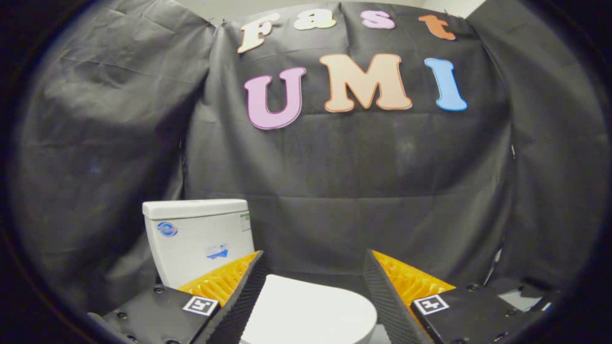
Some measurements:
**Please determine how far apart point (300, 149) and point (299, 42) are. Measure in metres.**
Just about 0.623 metres.

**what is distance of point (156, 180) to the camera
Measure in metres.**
I'd say 0.693 metres.

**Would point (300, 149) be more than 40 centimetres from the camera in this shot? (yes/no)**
Yes.

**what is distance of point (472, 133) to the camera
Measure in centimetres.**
About 63.0 centimetres.

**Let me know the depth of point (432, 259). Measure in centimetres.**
About 64.7 centimetres.

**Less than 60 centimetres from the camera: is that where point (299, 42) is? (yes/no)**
No.

